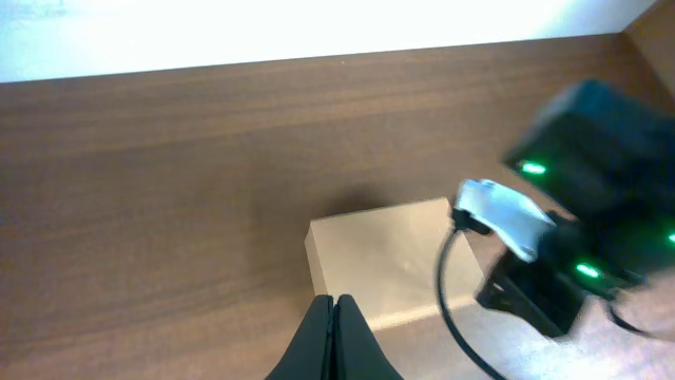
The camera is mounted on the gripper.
Which of these is closer to the viewer: the surface at x=199, y=125 or the surface at x=624, y=24?
=> the surface at x=199, y=125
Need to know the nearer one: the surface at x=389, y=302 or the surface at x=510, y=56.
=> the surface at x=389, y=302
In three-dimensional space, how far apart are the surface at x=510, y=56 and the surface at x=199, y=125, in cm?
=> 68.4 cm
From the camera's point of view, which is nearer: the surface at x=53, y=306 or the surface at x=556, y=197?
=> the surface at x=556, y=197
Give me the depth of the surface at x=470, y=300. In cm, please.
=> 42.3 cm
What's the length of the vector from the surface at x=556, y=197 to the surface at x=53, y=306, in cm?
=> 57.1 cm
Distance from the surface at x=470, y=300 to the surface at x=389, y=302, in cm?
=> 10.5 cm
